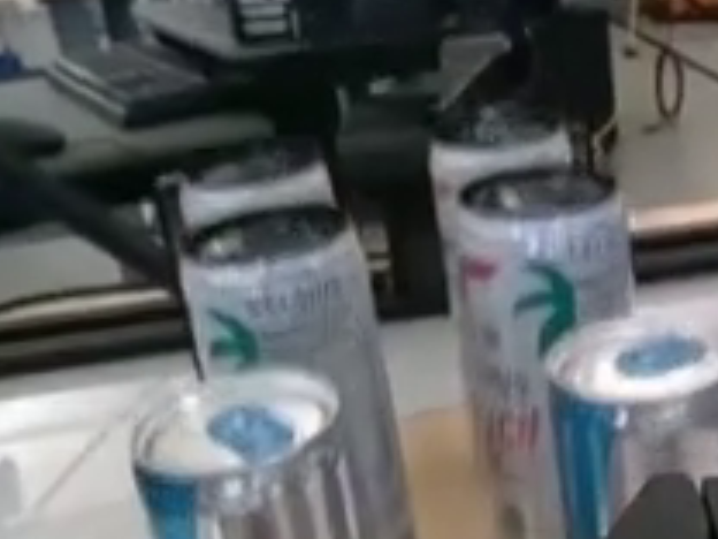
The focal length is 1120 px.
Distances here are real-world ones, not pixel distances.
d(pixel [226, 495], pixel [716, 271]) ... 62.0 cm
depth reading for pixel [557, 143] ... 44.2 cm
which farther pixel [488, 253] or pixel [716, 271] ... Pixel [716, 271]
